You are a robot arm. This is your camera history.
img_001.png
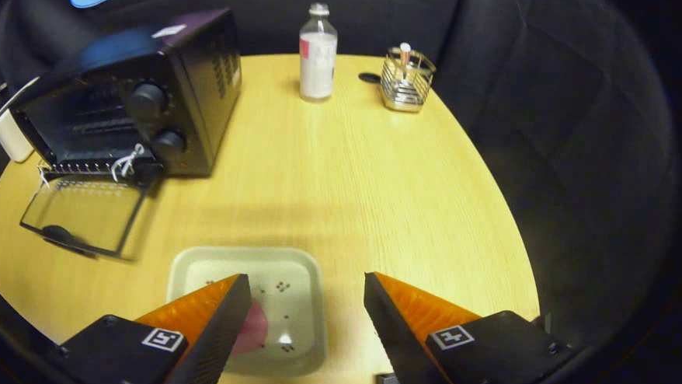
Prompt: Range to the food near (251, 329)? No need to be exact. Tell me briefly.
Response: 20 centimetres from the camera.

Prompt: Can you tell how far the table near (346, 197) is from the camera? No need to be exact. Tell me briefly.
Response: About 31 centimetres from the camera.

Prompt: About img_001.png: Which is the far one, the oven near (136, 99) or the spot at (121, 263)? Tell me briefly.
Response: The spot at (121, 263) is further.

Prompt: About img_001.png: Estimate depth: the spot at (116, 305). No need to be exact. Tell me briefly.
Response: The depth is 17 centimetres.

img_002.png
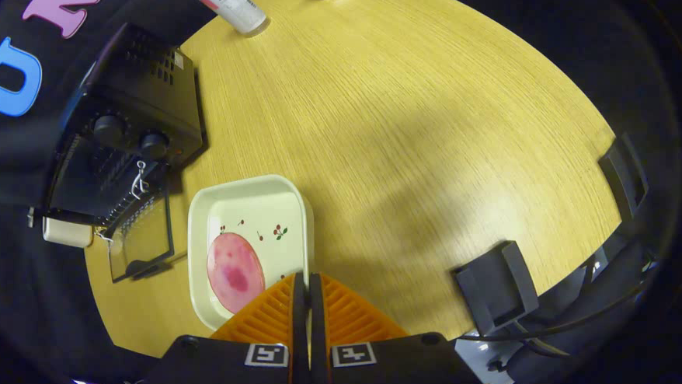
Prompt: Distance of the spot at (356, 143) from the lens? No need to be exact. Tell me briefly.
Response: About 24 centimetres from the camera.

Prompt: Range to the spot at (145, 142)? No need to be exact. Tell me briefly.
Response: The camera is 22 centimetres from the spot at (145, 142).

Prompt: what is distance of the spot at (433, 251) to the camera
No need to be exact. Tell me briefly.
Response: The depth is 20 centimetres.

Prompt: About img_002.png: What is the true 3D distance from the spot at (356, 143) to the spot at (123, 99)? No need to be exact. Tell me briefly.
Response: About 25 centimetres apart.

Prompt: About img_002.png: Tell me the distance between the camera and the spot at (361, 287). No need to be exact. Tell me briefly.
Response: 21 centimetres.

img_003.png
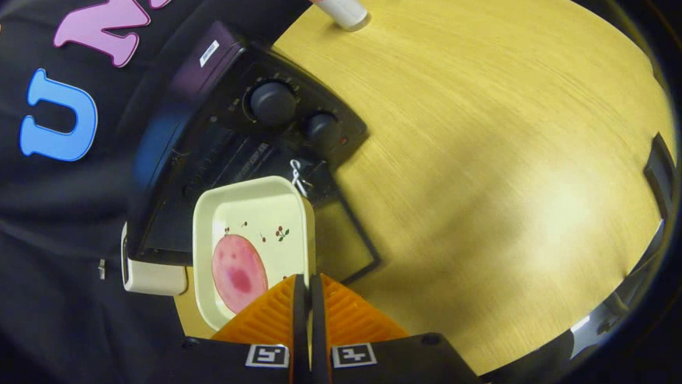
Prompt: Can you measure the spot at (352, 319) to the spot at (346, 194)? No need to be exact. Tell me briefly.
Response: About 22 centimetres, straight-line.

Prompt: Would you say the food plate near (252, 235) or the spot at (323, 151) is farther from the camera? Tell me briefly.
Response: It would be the spot at (323, 151).

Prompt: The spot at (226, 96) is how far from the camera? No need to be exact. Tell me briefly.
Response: The camera is 16 centimetres from the spot at (226, 96).

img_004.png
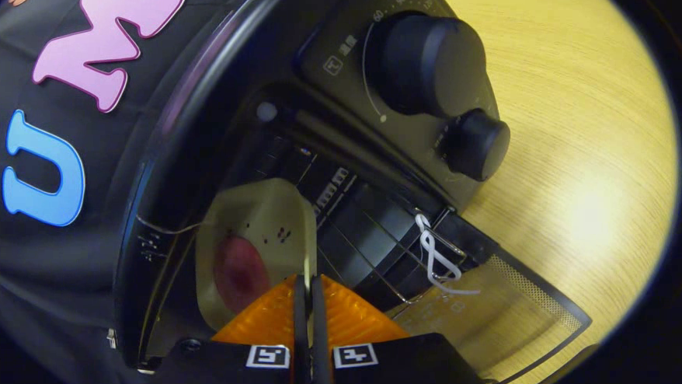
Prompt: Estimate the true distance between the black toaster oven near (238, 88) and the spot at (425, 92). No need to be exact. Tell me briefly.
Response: Best guess: 5 centimetres.

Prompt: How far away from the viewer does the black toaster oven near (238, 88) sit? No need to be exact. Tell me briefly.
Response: Roughly 5 centimetres from the viewpoint.

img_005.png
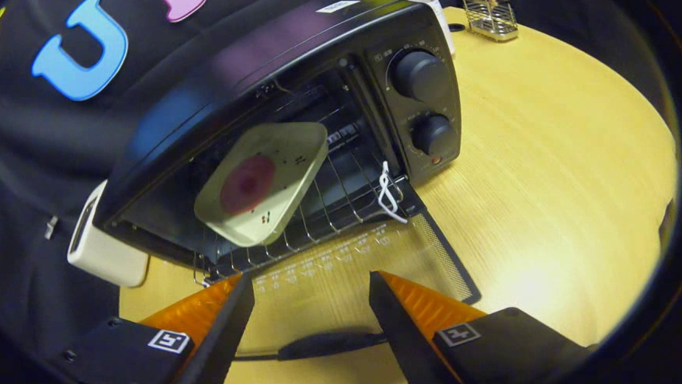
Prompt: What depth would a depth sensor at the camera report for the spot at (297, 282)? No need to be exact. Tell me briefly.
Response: The spot at (297, 282) sits about 26 centimetres away.

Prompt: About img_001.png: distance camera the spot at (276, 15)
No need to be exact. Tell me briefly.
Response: 54 centimetres from the camera.

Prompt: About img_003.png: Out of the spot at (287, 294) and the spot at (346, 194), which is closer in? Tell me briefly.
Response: The spot at (287, 294) is nearer the lens.

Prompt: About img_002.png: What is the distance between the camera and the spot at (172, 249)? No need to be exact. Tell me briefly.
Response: That's 24 centimetres.

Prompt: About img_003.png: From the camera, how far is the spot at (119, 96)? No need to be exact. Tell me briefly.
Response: I'd say 46 centimetres.

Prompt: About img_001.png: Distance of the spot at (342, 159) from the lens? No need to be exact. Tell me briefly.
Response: Looks like 35 centimetres.

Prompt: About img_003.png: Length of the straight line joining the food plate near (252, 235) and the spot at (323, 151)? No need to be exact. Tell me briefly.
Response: Around 13 centimetres, point to point.

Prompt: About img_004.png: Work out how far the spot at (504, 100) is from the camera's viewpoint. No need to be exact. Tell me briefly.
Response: It's roughly 19 centimetres from the lens.

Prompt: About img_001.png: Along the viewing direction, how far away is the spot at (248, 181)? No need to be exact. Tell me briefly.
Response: That's 31 centimetres.

